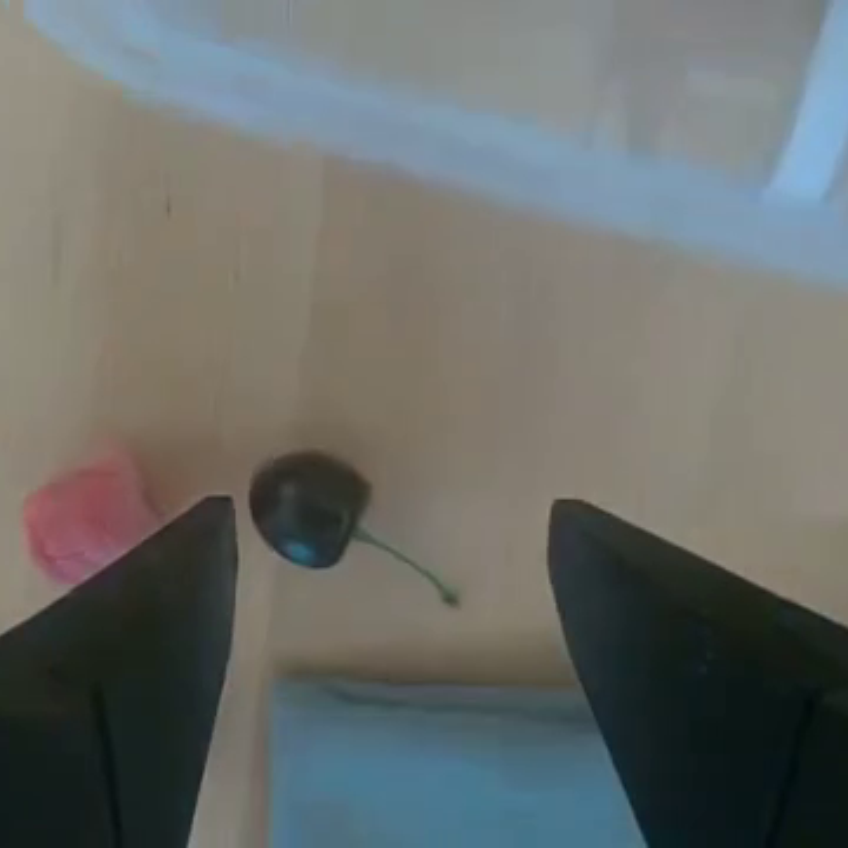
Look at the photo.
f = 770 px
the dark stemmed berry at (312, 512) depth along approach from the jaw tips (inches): 2
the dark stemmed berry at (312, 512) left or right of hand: left
